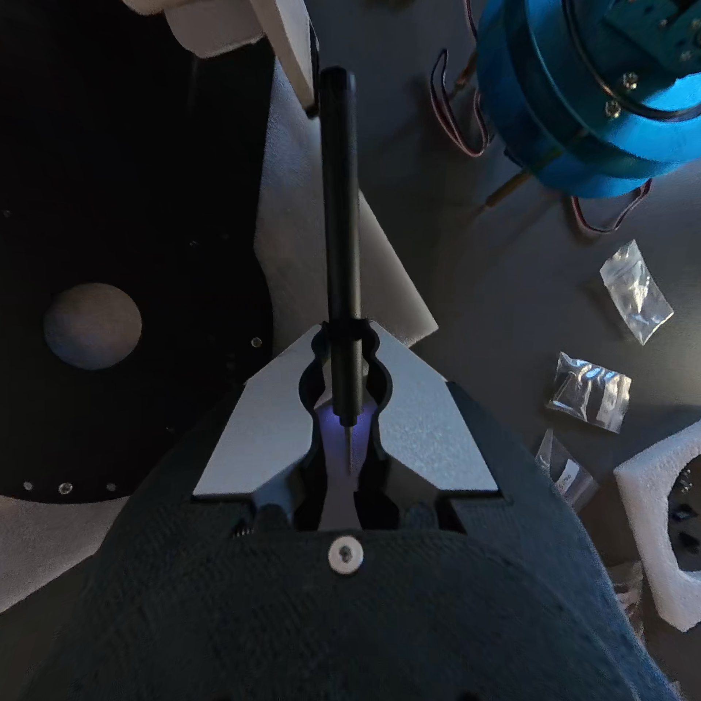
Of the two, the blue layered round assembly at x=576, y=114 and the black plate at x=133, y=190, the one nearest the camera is the blue layered round assembly.
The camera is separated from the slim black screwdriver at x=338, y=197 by 12.9 centimetres.
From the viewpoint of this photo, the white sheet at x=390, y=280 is 17.2 centimetres away.
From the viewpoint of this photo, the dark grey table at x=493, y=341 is 18.7 centimetres away.
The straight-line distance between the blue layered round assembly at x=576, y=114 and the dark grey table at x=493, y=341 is 11.3 centimetres.
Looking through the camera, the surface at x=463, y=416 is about 8.3 centimetres away.
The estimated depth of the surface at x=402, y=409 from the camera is 8.5 centimetres.
